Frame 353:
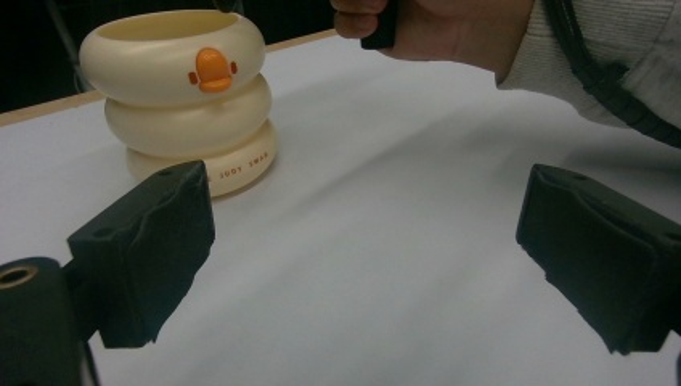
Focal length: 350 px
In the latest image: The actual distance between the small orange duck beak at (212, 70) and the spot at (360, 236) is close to 4.8 inches.
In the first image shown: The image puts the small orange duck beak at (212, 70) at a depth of 7.1 inches.
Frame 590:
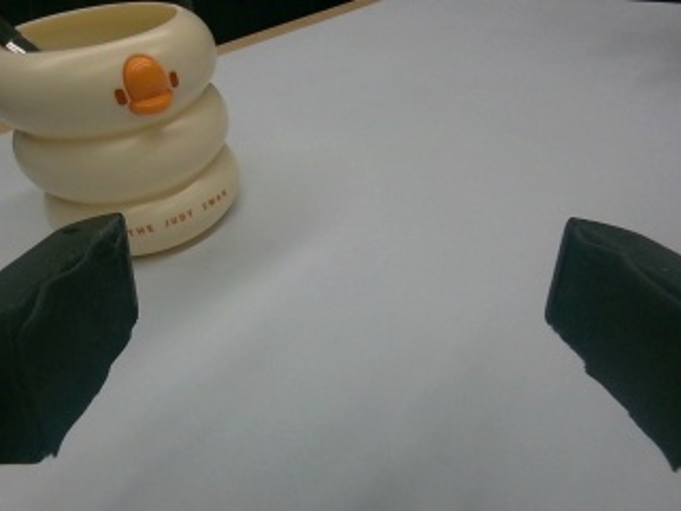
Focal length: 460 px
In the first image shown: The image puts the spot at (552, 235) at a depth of 3.2 inches.
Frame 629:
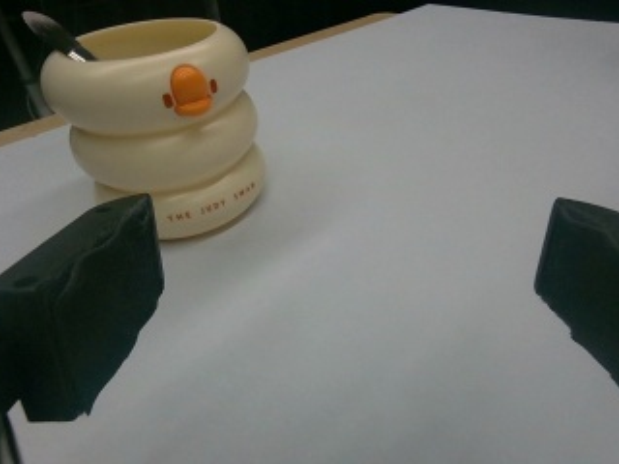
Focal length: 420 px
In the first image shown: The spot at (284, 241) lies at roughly 7.9 inches from the camera.
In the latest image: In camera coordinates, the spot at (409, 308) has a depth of 7.5 inches.
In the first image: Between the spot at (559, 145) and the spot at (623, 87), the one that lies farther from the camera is the spot at (559, 145).
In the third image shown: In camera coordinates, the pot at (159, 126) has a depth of 7.8 inches.
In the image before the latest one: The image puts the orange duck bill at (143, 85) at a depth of 6.9 inches.
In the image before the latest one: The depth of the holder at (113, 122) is 7.1 inches.
